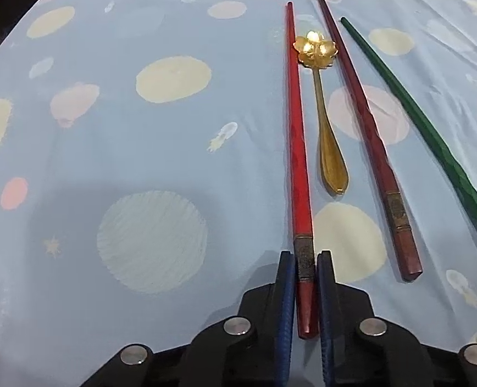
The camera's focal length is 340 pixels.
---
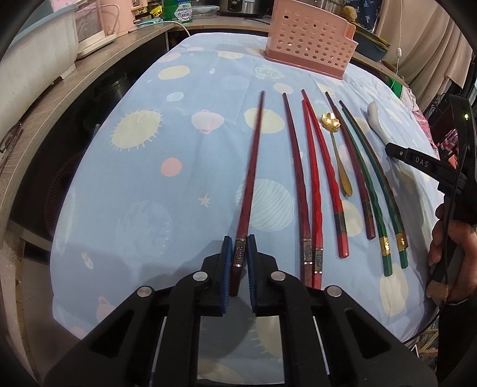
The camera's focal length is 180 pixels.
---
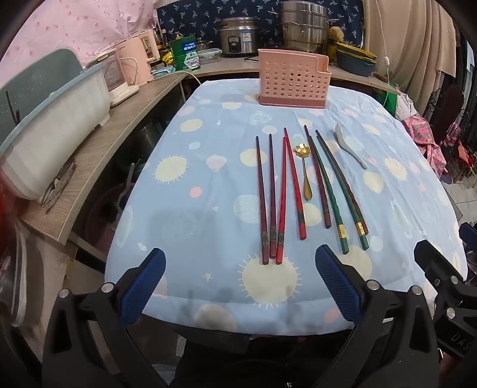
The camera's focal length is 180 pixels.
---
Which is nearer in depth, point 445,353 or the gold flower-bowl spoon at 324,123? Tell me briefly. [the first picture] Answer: Going with point 445,353.
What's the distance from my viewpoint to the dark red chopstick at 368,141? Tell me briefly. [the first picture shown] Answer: It's 157 mm away.
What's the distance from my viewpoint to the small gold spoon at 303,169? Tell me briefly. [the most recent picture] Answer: Somewhere near 283 mm.
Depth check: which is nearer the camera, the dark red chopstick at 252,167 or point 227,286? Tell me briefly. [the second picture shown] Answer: The nearer one is point 227,286.
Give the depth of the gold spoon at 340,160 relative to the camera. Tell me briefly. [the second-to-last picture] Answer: That's 176 mm.
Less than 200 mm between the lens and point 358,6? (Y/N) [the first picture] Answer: N.
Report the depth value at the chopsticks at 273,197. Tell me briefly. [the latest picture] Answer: I'd say 254 mm.
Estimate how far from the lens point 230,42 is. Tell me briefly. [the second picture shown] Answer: Roughly 332 mm from the viewpoint.
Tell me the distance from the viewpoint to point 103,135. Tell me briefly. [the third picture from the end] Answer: Approximately 170 mm.
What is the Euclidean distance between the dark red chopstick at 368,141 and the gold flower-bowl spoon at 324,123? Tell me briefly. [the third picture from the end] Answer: roughly 24 mm
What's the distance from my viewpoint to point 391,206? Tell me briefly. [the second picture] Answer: Close to 152 mm.
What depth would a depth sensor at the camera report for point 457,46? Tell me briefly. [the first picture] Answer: Around 207 mm.
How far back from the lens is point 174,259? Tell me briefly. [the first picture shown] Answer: Depth: 131 mm.
